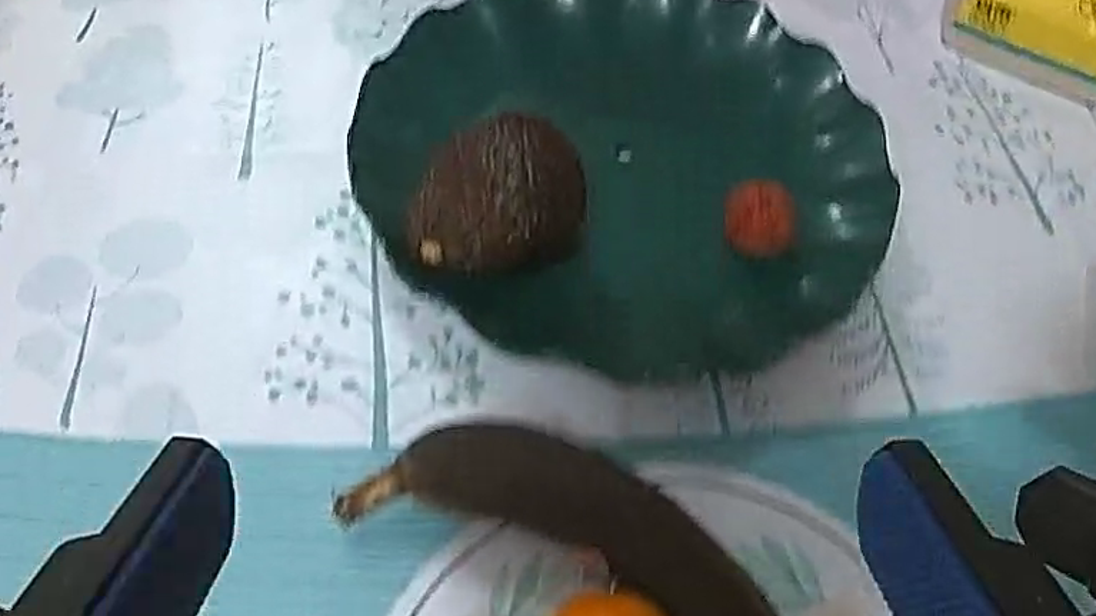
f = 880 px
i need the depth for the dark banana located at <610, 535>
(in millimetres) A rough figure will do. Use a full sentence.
In this image, the depth of the dark banana located at <610, 535> is roughly 264 millimetres.

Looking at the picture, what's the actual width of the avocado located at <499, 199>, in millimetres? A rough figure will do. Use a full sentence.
The avocado located at <499, 199> has a width of 65 millimetres.

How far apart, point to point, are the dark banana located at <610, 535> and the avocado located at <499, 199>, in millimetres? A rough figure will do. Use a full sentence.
Between the dark banana located at <610, 535> and the avocado located at <499, 199>, the distance is 125 millimetres.

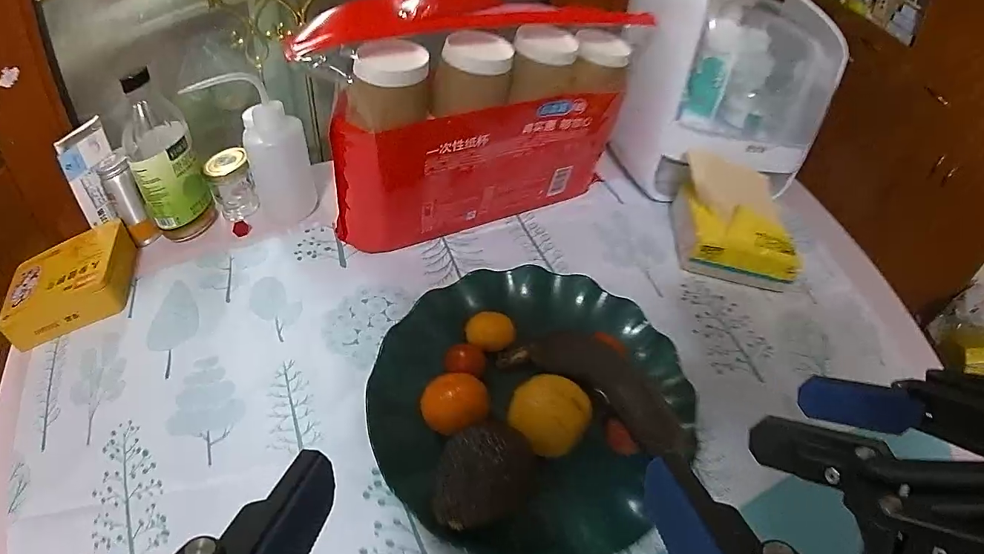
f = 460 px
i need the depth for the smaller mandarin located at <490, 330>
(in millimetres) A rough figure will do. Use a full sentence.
In this image, the depth of the smaller mandarin located at <490, 330> is roughly 342 millimetres.

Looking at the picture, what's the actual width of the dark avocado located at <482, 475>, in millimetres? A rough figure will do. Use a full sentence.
The dark avocado located at <482, 475> has a width of 66 millimetres.

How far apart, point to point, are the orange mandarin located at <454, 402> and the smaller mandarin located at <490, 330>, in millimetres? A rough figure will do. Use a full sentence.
Between the orange mandarin located at <454, 402> and the smaller mandarin located at <490, 330>, the distance is 72 millimetres.

